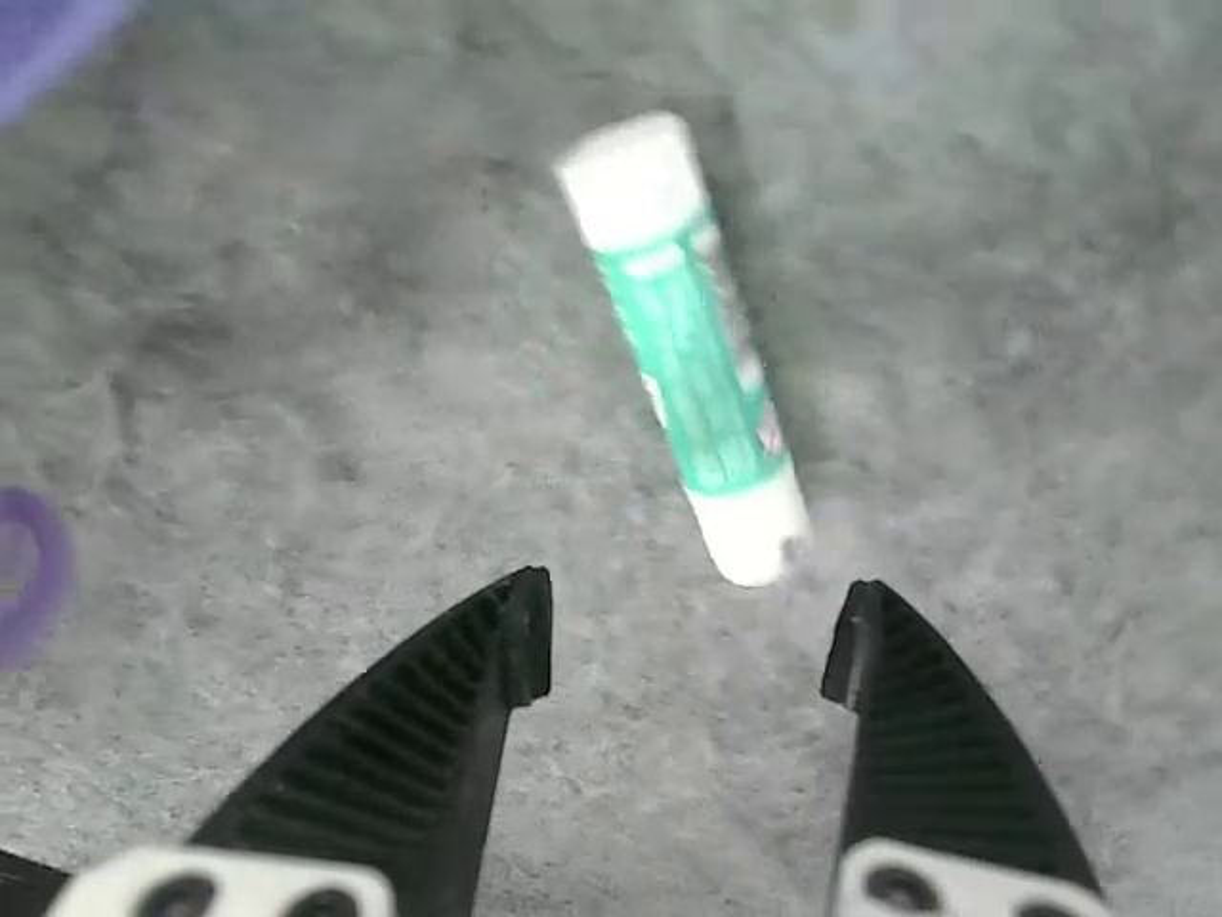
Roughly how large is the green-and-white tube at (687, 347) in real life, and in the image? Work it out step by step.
Actual size ≈ 9.2 cm
Edges: (613, 125), (766, 584)
Size in the image = √((766 - 613)² + (584 - 125)²) = 484 px
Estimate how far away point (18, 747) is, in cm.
22.5
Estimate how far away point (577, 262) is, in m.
0.148
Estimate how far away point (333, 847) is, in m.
0.078
